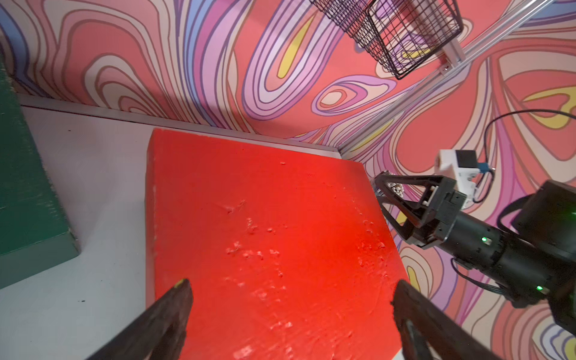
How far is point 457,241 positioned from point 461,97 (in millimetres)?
512

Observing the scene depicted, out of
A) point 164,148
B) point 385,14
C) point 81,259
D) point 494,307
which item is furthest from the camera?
point 494,307

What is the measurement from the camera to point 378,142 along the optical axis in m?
0.760

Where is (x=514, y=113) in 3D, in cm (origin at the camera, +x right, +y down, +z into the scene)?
(55.7, -14.8, 49.8)

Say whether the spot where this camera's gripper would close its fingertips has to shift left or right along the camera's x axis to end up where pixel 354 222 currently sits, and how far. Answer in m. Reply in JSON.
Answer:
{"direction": "right", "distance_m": 0.095}

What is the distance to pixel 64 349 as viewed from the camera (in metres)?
0.244

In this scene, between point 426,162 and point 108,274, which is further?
point 426,162

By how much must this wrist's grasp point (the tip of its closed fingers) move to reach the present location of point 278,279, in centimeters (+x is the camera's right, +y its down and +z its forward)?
(-1.0, 3.9, 9.1)

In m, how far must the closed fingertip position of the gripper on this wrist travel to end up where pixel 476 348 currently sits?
0.066

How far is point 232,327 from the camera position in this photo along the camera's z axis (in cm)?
14.9

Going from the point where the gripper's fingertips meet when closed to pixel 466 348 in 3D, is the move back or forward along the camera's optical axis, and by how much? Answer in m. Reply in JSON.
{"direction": "back", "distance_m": 0.035}

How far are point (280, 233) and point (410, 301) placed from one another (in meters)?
0.141

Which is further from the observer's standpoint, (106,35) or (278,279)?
(106,35)

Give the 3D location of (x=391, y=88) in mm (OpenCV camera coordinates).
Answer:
(318, -260, 628)

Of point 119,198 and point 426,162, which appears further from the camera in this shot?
point 426,162

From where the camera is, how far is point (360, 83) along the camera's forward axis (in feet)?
1.885

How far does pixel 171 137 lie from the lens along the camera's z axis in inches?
7.27

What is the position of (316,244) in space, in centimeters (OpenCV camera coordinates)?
(3.2, 7.3, 23.3)

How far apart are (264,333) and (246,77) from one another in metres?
0.438

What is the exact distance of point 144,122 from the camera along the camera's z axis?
0.427 metres

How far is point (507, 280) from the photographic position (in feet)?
0.806

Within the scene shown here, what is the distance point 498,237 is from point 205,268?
0.338 metres

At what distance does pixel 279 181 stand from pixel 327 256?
0.100 m

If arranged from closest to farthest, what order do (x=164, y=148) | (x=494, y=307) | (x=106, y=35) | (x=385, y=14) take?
(x=164, y=148) → (x=106, y=35) → (x=385, y=14) → (x=494, y=307)

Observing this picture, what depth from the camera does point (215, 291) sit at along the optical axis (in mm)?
152

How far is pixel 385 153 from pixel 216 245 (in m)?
0.718

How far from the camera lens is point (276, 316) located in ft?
0.564
